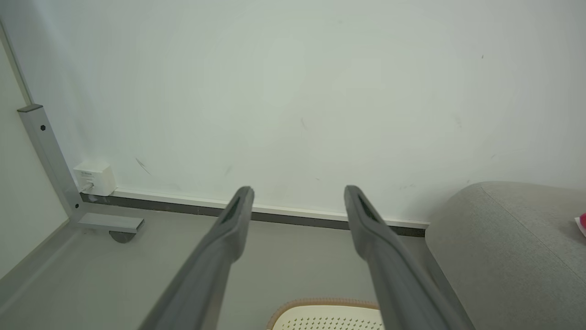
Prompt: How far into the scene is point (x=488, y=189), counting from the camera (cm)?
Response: In this image, the depth of point (x=488, y=189) is roughly 52.3 cm.

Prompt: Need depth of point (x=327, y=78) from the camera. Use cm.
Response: Point (x=327, y=78) sits 55.6 cm from the camera.

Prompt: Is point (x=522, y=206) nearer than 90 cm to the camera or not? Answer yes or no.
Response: yes

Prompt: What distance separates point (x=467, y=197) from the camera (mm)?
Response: In this image, the depth of point (x=467, y=197) is roughly 552 mm.

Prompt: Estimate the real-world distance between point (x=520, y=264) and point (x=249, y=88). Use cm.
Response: The distance of point (x=520, y=264) from point (x=249, y=88) is about 68.4 cm.

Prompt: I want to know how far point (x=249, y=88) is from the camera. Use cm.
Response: Point (x=249, y=88) sits 56.8 cm from the camera.

